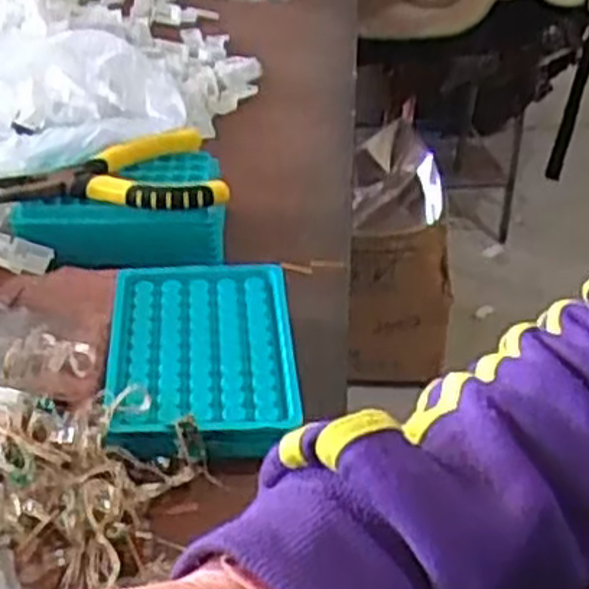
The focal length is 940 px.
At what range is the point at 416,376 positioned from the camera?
5.053 feet

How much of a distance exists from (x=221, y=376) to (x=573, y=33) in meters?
1.691

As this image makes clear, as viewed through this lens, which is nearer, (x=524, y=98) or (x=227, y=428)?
(x=227, y=428)

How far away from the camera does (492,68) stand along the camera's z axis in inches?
75.13

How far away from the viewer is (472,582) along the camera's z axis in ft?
0.926

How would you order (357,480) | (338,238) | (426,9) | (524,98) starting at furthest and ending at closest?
(524,98), (426,9), (338,238), (357,480)

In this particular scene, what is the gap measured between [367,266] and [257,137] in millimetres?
687

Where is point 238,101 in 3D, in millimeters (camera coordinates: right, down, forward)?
(-49, -172, 833)

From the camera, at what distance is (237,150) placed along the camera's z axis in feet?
2.494

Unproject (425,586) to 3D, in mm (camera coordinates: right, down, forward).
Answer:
(37, 84, 280)

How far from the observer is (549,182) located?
2300 millimetres

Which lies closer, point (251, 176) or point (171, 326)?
point (171, 326)

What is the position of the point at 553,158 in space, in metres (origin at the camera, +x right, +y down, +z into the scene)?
(0.606, -0.321, 2.253)

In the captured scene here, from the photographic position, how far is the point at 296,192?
0.712 metres

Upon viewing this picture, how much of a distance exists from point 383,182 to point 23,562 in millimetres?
1358

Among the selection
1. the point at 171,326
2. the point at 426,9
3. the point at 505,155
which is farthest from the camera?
the point at 505,155

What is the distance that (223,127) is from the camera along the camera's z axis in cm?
80.7

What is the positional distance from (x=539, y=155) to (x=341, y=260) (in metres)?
1.750

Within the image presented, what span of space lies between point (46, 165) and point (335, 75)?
35.2 cm

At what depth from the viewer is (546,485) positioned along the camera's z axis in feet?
0.984

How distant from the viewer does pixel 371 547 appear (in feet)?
0.923

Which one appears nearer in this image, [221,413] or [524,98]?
[221,413]

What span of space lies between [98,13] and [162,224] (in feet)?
1.429
